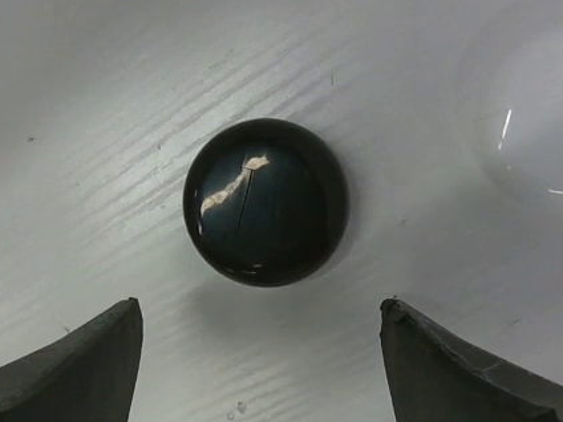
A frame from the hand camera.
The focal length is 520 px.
Where along the depth axis is the point at (x=462, y=12), counting from the camera, in meters?

0.151 m

Where along the depth axis is the point at (x=561, y=268), counting from the camera, in meters?

0.150 m

Where along the depth axis is the point at (x=161, y=215), counting from the camera, in meters?

0.170 m

Where along the depth axis is the point at (x=138, y=324), counting from the camera, in meters?

0.143 m

Where along the depth axis is the point at (x=304, y=323), counting from the camera, in meters?

0.164 m

Where along the depth axis is the point at (x=197, y=110), counting from the camera, in meters?

0.166 m

Between the point at (x=308, y=406) and the point at (x=197, y=110), what's the distance, in meters?

0.102 m

How far apart, point to point, are the point at (x=462, y=12) and the point at (x=561, y=268), in meters?

0.078 m

